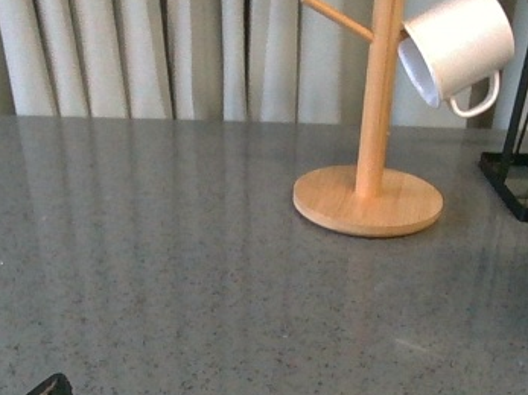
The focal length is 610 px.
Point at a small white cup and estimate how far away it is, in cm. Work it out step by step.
Location: (458, 44)
Endpoints: (411, 81), (511, 32)
Apparent size = √((511 − 411)² + (81 − 32)²) = 111 px
Actual size ≈ 8.5 cm
Distance = focal length × actual size / apparent size = 610 × 8.5 / 111 = 46.7 cm
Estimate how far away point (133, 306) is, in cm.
38.9
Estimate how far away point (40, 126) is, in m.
0.705
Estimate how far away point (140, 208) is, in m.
0.517
